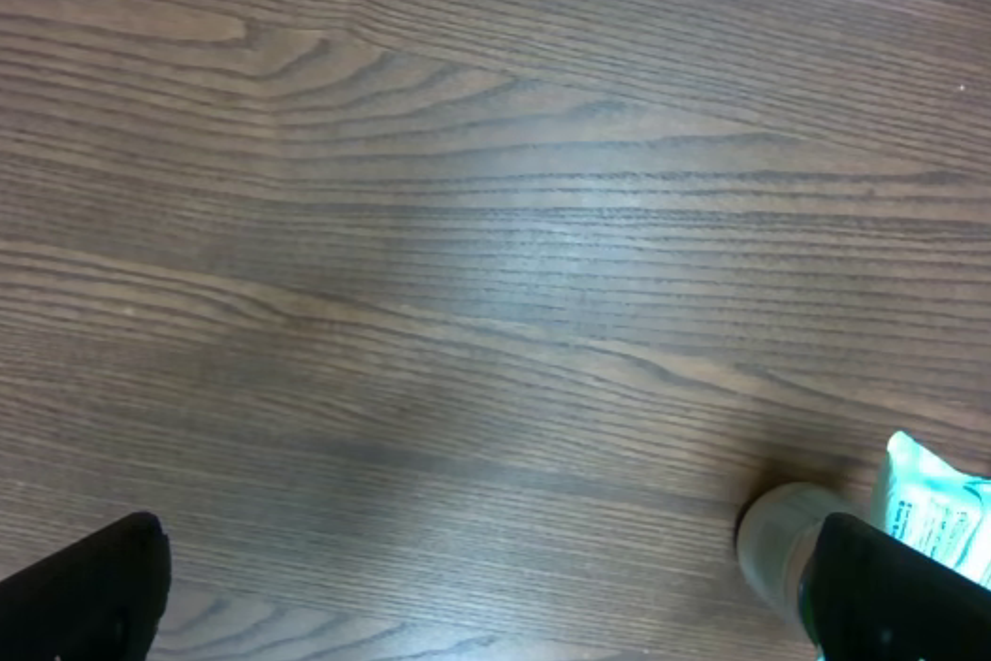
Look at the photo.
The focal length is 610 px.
The packet at (978, 524) right of the gripper? (Y/N)
Y
